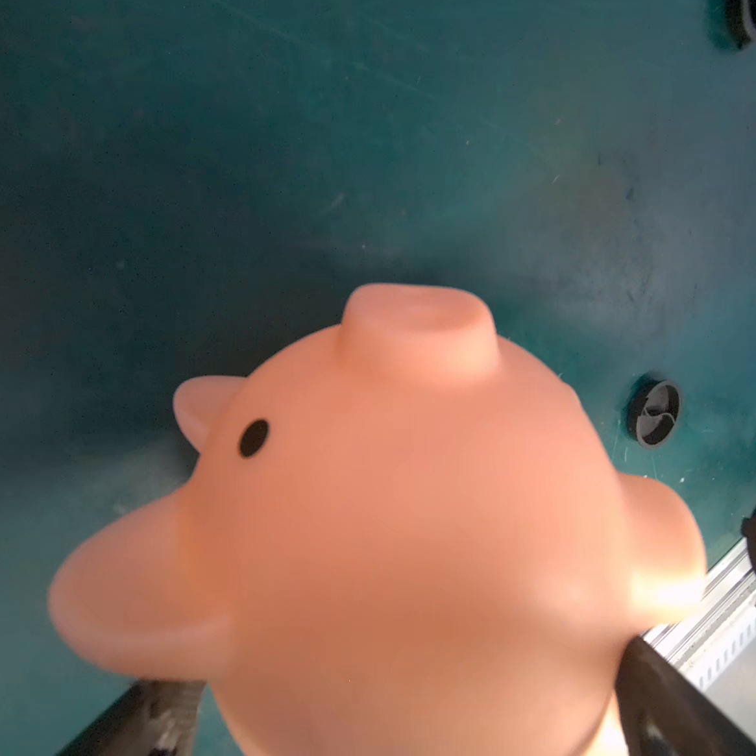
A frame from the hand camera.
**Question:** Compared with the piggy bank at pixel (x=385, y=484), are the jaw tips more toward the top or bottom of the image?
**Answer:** Bottom

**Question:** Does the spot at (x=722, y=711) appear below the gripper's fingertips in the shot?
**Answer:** Yes

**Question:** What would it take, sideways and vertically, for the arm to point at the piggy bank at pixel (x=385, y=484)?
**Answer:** Left 0.4 centimeters, up 4.1 centimeters

